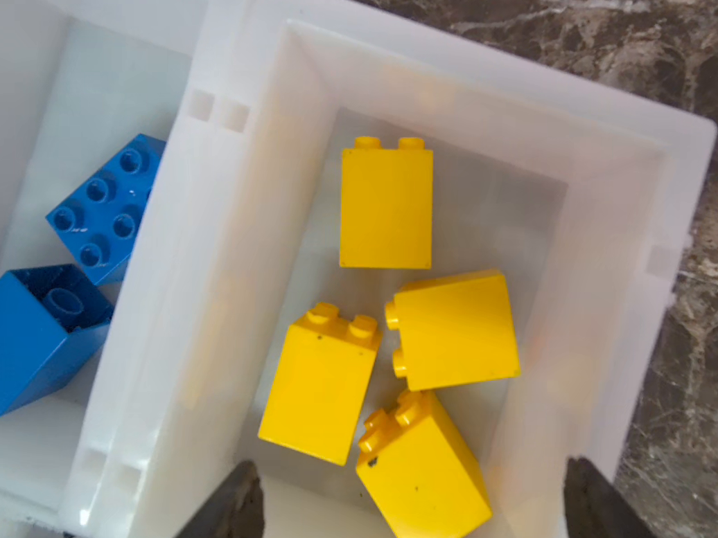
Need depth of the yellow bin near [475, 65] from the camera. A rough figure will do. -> 11 centimeters
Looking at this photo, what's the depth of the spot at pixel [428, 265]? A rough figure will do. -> 16 centimeters
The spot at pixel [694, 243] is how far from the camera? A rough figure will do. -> 18 centimeters
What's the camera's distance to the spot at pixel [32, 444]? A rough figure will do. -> 19 centimeters
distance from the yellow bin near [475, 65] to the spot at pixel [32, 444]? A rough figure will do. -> 19 centimeters
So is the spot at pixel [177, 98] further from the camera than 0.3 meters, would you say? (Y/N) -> N
